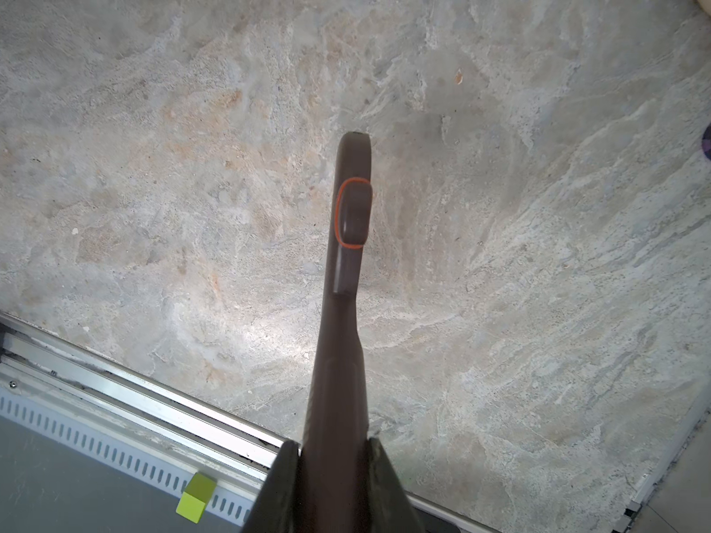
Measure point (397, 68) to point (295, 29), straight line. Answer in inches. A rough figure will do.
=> 4 in
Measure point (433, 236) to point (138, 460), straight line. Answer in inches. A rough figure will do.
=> 17 in
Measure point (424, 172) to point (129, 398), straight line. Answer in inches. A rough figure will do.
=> 17 in
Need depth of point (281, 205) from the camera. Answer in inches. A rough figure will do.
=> 13 in
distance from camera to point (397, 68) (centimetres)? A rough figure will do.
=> 31 cm
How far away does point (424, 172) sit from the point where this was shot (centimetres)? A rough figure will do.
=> 32 cm
